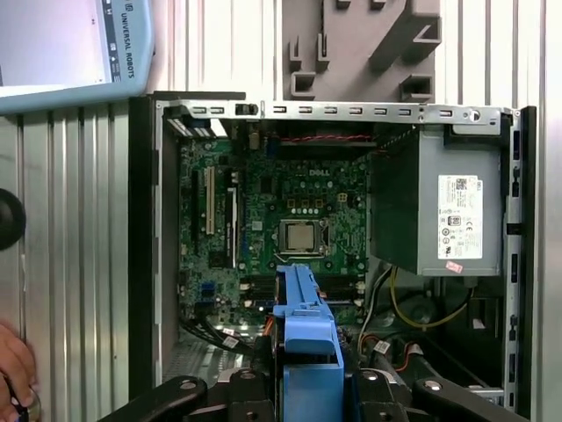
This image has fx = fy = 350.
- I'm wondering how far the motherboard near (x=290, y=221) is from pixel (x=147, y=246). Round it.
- about 20 cm
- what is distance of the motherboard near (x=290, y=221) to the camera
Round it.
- about 45 cm
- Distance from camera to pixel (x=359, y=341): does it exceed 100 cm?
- no
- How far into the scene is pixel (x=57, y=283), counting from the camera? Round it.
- about 46 cm
